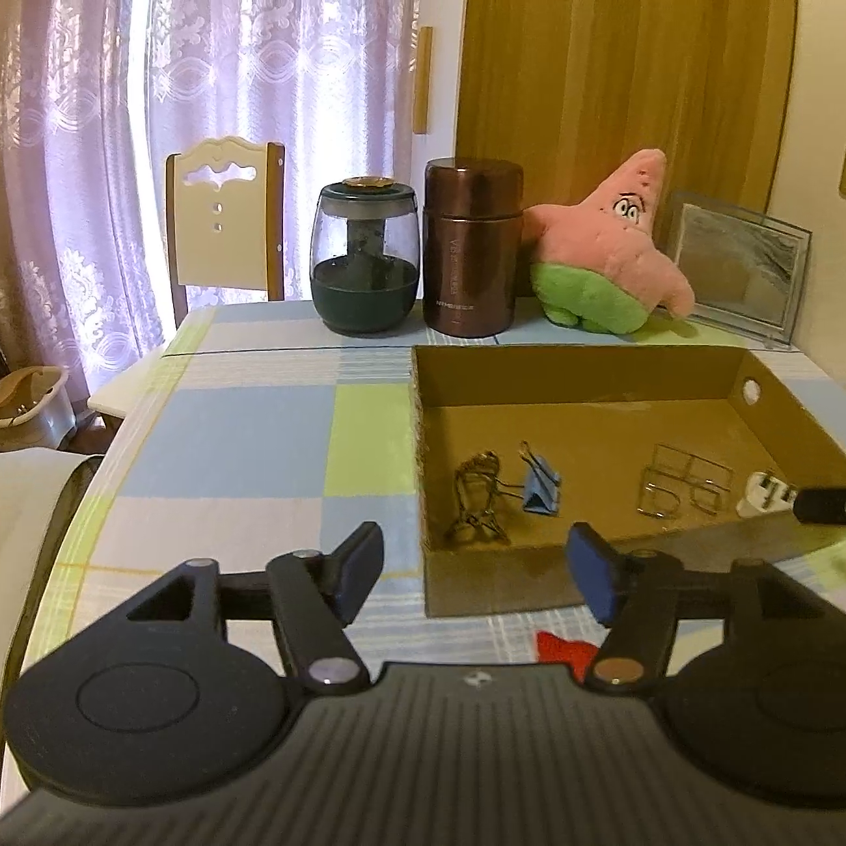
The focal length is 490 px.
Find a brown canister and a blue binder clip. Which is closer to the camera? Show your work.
Brown canister: at (470, 251), depth ≈ 49.7 cm
Blue binder clip: at (541, 485), depth ≈ 33.9 cm
Compare the depths: 33.9 < 49.7
Closer: blue binder clip
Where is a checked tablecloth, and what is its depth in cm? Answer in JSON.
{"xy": [243, 423], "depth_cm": 38.7}
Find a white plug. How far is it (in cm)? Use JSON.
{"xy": [765, 495], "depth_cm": 32.6}
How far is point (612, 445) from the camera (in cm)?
40.6
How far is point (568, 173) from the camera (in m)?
0.557
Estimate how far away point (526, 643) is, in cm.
25.6
